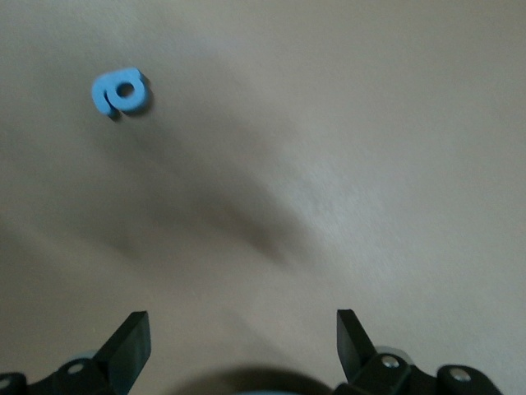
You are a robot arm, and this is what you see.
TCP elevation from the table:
0.06m
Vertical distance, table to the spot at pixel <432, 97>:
0.00m
